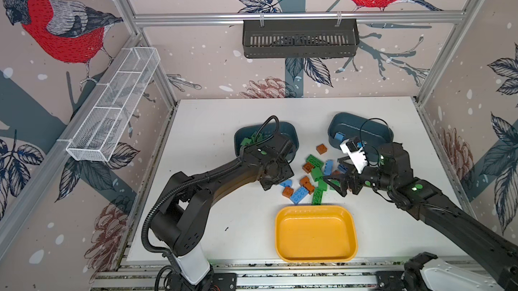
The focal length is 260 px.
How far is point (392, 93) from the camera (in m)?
1.278
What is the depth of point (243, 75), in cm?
120.5
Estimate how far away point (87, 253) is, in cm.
74.3
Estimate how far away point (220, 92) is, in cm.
125.5
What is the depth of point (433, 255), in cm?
66.5
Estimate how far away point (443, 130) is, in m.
1.116
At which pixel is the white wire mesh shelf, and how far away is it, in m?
(100, 131), 0.731 m
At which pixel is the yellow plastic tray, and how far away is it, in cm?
(305, 233), 84.5 cm
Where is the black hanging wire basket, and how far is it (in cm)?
(282, 38), 110.0 cm
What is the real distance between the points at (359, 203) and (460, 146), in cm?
46.6
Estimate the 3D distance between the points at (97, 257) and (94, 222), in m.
0.108
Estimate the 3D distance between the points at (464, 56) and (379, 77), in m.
0.327
